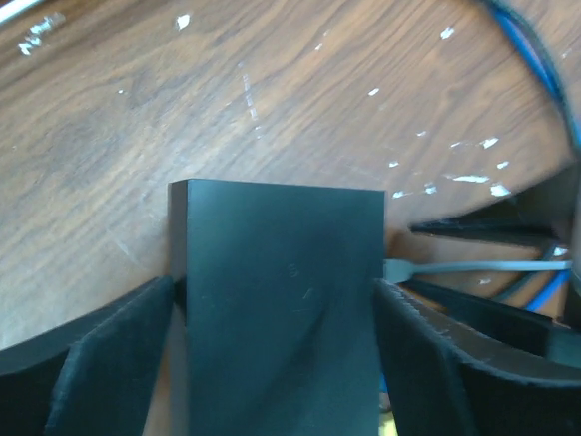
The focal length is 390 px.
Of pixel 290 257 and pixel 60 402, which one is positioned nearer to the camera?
pixel 60 402

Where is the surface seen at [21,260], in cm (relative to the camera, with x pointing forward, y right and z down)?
(17.4, -12.1, 1.9)

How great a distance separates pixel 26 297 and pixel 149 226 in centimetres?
6.1

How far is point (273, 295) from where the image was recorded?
151mm

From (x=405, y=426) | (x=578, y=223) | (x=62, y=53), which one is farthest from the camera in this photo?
(x=62, y=53)

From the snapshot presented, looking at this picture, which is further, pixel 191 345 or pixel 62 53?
pixel 62 53

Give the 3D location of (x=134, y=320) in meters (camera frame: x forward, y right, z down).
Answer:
(0.111, -0.045, 0.029)

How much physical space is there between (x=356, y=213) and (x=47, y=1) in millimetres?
182

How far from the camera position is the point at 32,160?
181 mm

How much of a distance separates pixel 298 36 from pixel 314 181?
0.293 feet

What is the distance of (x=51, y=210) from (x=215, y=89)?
0.102m

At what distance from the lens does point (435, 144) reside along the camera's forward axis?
260 millimetres

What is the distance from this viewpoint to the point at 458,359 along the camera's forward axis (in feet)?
0.244

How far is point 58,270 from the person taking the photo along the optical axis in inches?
7.02

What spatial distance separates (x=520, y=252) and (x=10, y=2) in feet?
1.088

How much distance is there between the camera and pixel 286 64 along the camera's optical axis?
231 mm

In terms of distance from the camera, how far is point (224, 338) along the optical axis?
14.2cm

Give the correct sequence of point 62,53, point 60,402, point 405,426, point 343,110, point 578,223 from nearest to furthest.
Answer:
point 60,402 → point 405,426 → point 578,223 → point 62,53 → point 343,110

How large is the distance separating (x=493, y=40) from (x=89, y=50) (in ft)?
0.906

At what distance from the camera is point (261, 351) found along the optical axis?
0.489 ft

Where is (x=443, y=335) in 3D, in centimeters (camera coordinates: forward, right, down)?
(8.9, 3.5, 2.7)

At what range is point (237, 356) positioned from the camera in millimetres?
144

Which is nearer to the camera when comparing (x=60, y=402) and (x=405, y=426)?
(x=60, y=402)
